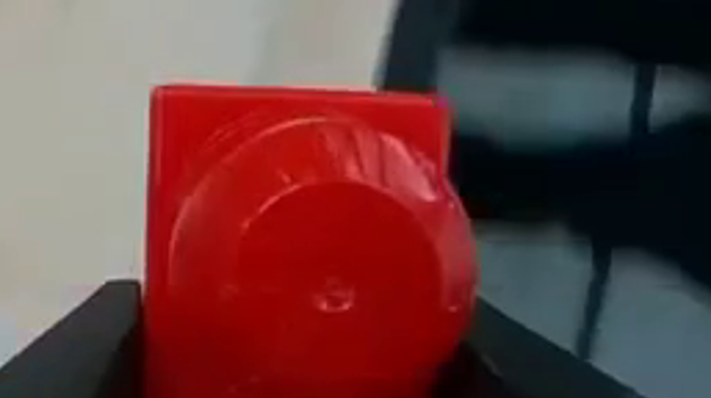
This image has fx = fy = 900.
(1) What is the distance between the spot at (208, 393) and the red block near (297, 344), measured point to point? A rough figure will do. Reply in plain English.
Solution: Close to 1 cm.
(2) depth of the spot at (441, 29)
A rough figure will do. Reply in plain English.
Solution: Somewhere near 33 cm.
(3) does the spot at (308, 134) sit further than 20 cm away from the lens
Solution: No
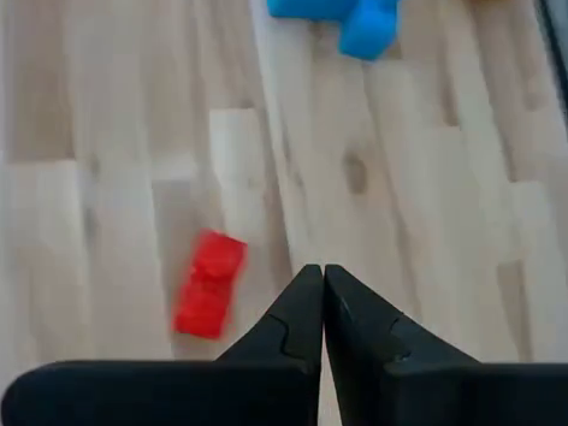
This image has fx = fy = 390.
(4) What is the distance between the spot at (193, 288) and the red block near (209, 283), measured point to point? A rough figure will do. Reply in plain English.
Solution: Close to 1 cm.
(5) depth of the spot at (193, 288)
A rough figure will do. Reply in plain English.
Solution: Somewhere near 24 cm.
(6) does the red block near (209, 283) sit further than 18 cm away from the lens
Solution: Yes
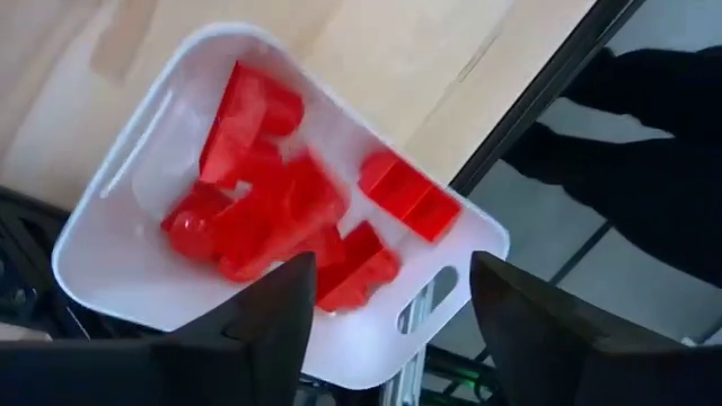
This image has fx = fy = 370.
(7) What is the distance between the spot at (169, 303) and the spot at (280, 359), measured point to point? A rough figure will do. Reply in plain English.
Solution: Close to 13 cm.
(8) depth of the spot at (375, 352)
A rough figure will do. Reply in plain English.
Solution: Somewhere near 25 cm.
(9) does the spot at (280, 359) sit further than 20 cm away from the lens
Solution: No
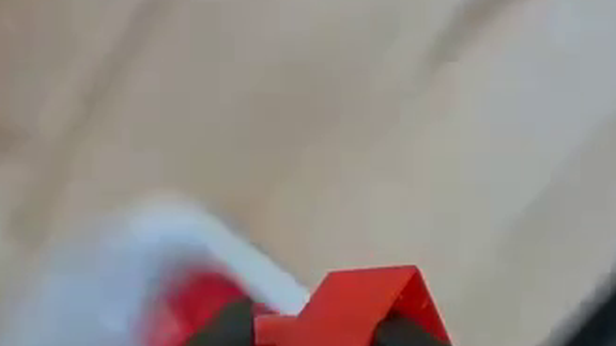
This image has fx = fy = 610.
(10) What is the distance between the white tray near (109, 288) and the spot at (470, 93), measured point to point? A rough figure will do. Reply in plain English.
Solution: Close to 17 cm.
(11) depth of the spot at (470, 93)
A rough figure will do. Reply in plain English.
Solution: Somewhere near 25 cm.
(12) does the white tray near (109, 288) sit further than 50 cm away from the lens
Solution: No
